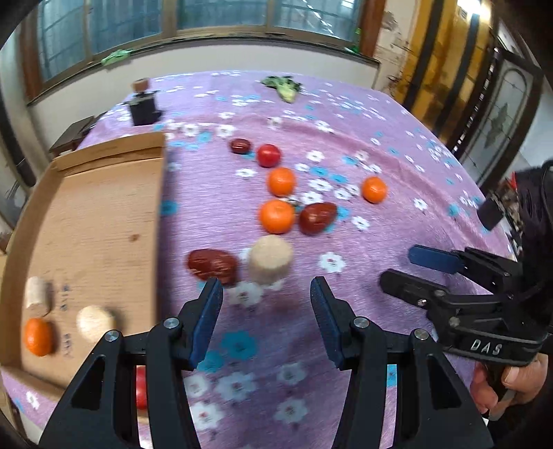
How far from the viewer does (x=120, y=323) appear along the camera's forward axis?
13.0 centimetres

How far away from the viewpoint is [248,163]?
0.265 metres

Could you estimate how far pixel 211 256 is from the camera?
0.521 feet

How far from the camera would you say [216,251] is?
16.3cm

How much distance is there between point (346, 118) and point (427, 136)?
0.932 ft

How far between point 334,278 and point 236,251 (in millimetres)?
91

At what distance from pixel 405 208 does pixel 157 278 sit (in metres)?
0.302

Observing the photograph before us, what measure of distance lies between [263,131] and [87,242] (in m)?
0.277

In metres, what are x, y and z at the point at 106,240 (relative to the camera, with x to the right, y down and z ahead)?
(-0.162, 0.014, 0.172)

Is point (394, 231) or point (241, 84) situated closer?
point (394, 231)

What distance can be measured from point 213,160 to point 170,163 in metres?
0.059

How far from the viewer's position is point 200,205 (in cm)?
21.7

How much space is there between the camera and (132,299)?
0.145 meters

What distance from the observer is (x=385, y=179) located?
27.2 cm

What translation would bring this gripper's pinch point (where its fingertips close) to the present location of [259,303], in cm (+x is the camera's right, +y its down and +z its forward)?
(-0.5, 2.6, 3.1)

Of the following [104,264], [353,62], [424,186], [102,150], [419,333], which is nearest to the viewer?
[419,333]

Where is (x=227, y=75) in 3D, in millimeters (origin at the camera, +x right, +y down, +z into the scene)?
(-118, -467, 530)

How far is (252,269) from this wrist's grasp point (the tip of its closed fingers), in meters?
0.031

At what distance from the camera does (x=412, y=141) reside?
1.274 ft

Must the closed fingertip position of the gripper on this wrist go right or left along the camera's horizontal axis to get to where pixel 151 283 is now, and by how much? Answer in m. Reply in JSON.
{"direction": "left", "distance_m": 0.078}

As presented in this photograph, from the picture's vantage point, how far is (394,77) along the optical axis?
1.048 metres

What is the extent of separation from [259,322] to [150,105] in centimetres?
38.6

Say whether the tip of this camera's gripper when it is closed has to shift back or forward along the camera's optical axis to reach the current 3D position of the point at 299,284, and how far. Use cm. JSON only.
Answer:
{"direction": "forward", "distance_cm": 4.3}

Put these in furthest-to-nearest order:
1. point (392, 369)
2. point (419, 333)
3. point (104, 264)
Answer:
point (104, 264)
point (392, 369)
point (419, 333)

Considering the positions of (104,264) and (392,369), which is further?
(104,264)

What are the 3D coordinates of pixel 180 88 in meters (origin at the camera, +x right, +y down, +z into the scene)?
(-0.234, -0.376, 0.457)

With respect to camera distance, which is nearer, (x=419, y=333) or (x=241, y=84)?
(x=419, y=333)
